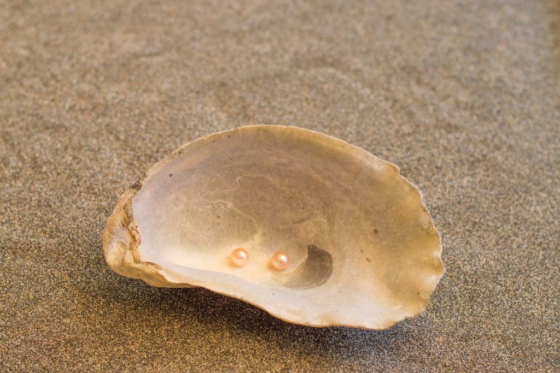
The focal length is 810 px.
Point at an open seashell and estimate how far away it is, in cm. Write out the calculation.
Position in the image: (290, 215)
Opposite edges: (117, 204), (439, 252)
Size in pixels = √((439 − 117)² + (252 − 204)²) = 326 px
Actual size ≈ 9.8 cm
Distance from the camera = focal length × actual size ÷ size in pixels = 810 × 9.8 ÷ 326 = 24.3 cm
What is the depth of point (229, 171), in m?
0.252
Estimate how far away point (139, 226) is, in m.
0.236
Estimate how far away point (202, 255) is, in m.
0.248
